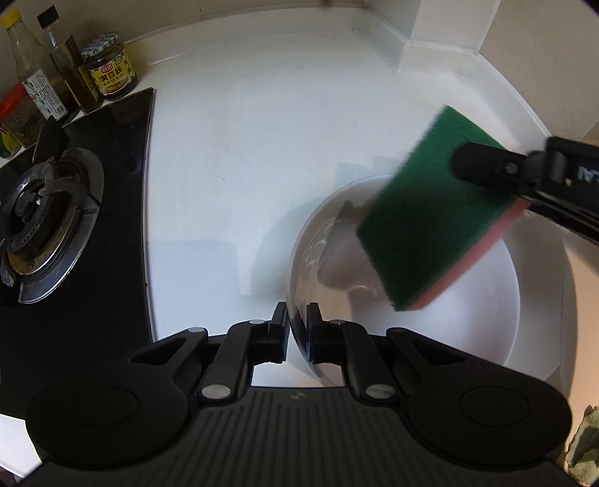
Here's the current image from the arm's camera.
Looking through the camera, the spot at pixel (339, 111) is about 0.295 metres away.
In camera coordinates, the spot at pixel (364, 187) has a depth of 0.167 metres.
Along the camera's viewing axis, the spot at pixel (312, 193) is 0.251 metres out.
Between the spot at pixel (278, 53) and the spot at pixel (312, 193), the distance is 0.260 metres.
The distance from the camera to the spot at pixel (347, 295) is 0.194 metres.
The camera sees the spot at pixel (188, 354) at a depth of 0.072 metres.
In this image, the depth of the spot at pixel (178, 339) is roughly 0.082 metres.
